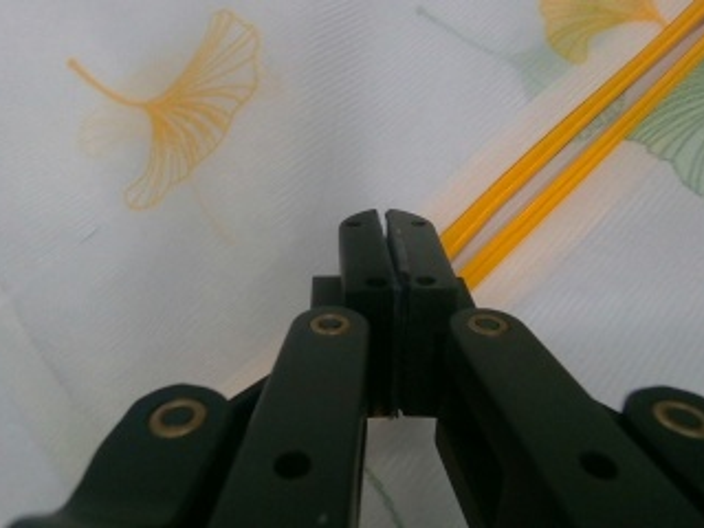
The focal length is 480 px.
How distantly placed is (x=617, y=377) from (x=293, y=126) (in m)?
0.103

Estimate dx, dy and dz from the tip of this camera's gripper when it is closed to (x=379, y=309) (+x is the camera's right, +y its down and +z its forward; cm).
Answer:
(-0.5, 0.1, -3.5)

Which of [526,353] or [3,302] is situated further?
[3,302]

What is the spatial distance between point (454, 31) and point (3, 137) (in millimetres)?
132

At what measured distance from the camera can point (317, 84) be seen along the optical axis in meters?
0.132

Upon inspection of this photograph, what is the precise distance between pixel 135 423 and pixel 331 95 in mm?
100

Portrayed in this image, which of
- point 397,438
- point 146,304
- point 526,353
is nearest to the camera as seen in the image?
point 526,353

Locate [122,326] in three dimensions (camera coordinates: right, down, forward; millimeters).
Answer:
(-60, 16, 124)

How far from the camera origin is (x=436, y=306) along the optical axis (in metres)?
0.077

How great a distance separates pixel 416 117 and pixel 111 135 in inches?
3.38

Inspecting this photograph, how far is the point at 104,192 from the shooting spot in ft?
0.431

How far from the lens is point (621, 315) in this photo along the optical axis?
11.5cm

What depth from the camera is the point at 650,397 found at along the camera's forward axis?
61 millimetres

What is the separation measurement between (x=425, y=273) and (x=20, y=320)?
4.50 inches

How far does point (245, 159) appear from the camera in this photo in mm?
131

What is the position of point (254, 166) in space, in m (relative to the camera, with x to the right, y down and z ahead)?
(-0.027, -0.027, 0.130)

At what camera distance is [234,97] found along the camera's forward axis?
13.3 cm

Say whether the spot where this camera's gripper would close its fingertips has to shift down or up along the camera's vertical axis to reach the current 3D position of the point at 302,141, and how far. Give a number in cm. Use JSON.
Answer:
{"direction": "up", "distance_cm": 4.0}

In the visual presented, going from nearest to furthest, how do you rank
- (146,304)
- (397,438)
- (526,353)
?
1. (526,353)
2. (397,438)
3. (146,304)

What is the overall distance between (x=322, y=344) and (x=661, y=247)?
3.73 inches

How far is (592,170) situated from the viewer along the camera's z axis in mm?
124

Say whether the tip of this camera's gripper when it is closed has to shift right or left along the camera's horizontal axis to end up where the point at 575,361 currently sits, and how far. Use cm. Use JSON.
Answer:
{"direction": "right", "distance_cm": 4.4}

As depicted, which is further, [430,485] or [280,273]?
[280,273]

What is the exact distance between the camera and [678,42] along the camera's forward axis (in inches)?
5.01

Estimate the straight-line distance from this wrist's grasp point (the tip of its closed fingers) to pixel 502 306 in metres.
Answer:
0.029

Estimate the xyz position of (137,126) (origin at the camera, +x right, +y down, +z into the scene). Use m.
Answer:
(-0.060, -0.039, 0.133)

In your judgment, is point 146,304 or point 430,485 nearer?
point 430,485
